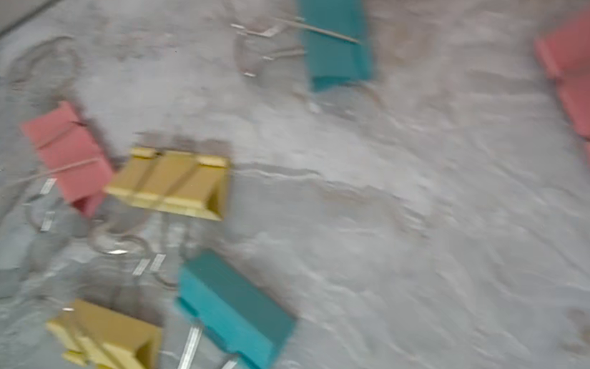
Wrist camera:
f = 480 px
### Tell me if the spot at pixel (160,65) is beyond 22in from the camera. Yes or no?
no

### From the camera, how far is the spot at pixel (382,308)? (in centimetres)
Approximately 18.7cm.

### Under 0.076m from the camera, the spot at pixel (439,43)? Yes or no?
no

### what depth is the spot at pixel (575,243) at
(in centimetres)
Maybe 16.8cm.

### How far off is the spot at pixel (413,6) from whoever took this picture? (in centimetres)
Depth: 19.1cm.

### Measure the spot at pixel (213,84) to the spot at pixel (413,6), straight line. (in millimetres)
They're about 91mm apart.

